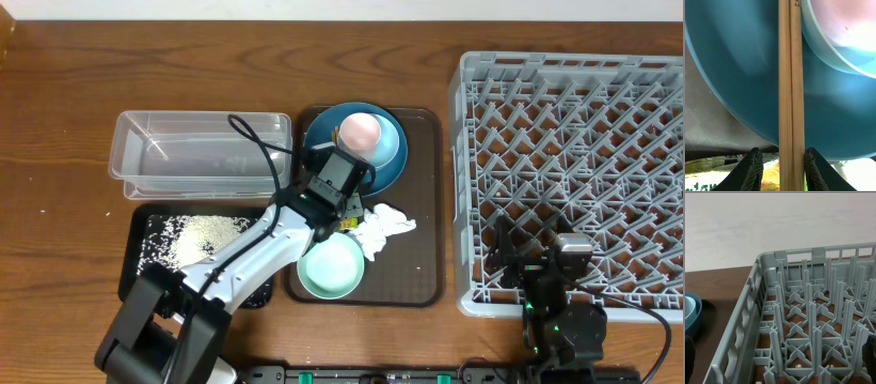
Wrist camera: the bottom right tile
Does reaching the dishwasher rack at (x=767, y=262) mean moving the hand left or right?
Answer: Left, as far as I can tell.
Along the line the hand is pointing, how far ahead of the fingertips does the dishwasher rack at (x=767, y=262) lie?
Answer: Looks like 14.0 inches.
